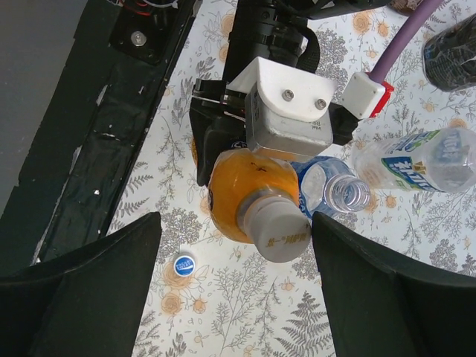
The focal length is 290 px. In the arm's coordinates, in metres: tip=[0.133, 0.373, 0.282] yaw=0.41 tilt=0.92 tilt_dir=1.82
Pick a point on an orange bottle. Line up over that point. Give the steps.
Orange bottle: pixel (253, 189)
Spot straight below the gripper: (228, 215)
Offset right in the picture ≈ 0.014 m
Offset up in the picture ≈ 0.016 m
Picture right, in the arm's axes = (cos(yaw), sin(yaw)) = (cos(0.41), sin(0.41)) = (0.917, 0.399)
Picture up, in the arm's axes = (-sin(yaw), cos(yaw)) = (-0.399, 0.917)
Move = offset right · picture right + offset up · picture up = 0.014 · (0.917, 0.399) + 0.016 · (-0.399, 0.917) = (0.006, 0.020) m
Goal = tip + move = (0.133, 0.373) + (0.006, 0.020) = (0.139, 0.393) m
Length of the move = √(0.006² + 0.020²) = 0.021 m
Lined up before the move (within 0.02 m)? 0.021 ≥ 0.02, so no
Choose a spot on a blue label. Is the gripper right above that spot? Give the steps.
Blue label: pixel (184, 267)
Spot straight below the gripper: (228, 215)
Offset right in the picture ≈ -0.021 m
Offset up in the picture ≈ -0.087 m
Picture right, in the arm's axes = (cos(yaw), sin(yaw)) = (cos(0.41), sin(0.41)) = (0.917, 0.399)
Picture up, in the arm's axes = (-sin(yaw), cos(yaw)) = (-0.399, 0.917)
Move = offset right · picture right + offset up · picture up = -0.021 · (0.917, 0.399) + (-0.087) · (-0.399, 0.917) = (0.015, -0.088) m
Goal = tip + move = (0.133, 0.373) + (0.015, -0.088) = (0.148, 0.285) m
Length of the move = √(0.015² + (-0.088)²) = 0.089 m
Lined up (within 0.02 m)? 0.089 ≥ 0.02, so no
